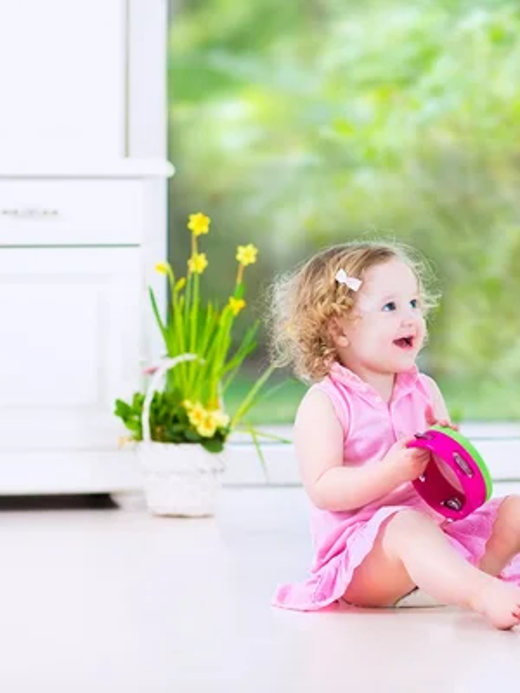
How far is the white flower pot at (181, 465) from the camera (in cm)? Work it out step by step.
Endpoints: (181, 356), (181, 517)
Physical size ≈ 31.8 cm
Size in pixels = 517 - 356 = 161 px
Focal length ≈ 2440 px
Distance = focal length · physical size / size in pixels = 2440 · 31.8 / 161 = 481.9 cm
